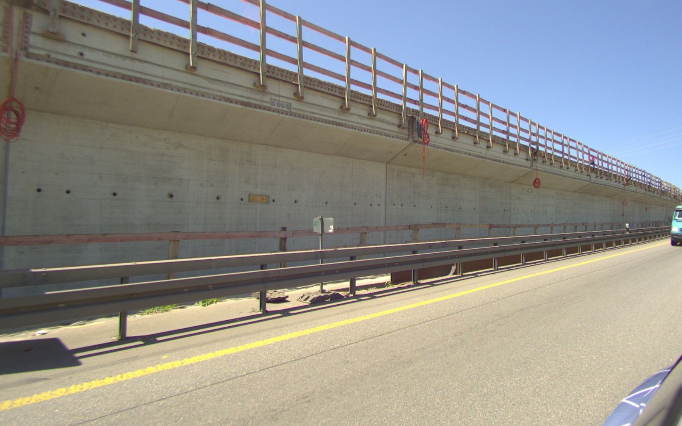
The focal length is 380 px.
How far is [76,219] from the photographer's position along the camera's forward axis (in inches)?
282

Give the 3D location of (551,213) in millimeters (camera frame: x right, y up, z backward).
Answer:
(12907, -28, -23447)

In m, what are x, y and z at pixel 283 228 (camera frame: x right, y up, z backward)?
(-1.29, -0.34, -8.39)

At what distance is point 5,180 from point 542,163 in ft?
70.6

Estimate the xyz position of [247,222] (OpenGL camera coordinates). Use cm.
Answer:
(-241, -23, -964)

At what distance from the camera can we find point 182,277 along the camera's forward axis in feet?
27.9

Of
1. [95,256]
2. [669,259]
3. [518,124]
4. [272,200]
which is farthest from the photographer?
[518,124]

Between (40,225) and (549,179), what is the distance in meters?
23.2

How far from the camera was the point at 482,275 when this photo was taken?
31.6 feet

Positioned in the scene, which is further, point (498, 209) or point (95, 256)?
point (498, 209)

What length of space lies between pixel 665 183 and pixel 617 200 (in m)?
18.3

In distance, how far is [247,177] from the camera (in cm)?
967

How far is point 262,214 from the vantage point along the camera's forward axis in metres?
9.96

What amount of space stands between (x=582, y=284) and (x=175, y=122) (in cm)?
948

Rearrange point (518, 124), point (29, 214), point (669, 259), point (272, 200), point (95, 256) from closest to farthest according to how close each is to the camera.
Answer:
point (29, 214)
point (95, 256)
point (272, 200)
point (669, 259)
point (518, 124)

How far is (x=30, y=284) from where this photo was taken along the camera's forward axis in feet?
13.0

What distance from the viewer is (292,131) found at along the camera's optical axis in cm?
992

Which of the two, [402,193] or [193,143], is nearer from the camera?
[193,143]

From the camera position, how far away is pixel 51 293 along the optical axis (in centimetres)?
689

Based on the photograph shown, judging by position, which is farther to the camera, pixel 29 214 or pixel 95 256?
pixel 95 256

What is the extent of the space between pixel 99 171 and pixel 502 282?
8.91 m

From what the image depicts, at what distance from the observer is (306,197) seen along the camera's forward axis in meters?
10.9

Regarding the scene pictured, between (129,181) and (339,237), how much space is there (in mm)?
6032
